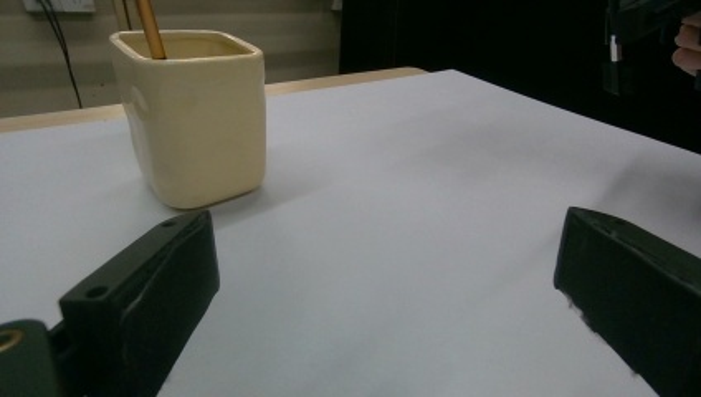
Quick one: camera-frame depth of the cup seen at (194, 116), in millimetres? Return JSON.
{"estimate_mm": 225}
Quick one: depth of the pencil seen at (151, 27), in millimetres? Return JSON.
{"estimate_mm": 192}
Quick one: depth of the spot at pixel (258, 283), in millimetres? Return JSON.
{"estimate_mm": 220}
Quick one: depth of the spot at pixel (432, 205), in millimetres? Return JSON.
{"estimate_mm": 312}
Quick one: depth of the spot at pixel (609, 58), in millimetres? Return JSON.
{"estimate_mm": 257}
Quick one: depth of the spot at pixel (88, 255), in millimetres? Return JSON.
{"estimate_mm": 223}
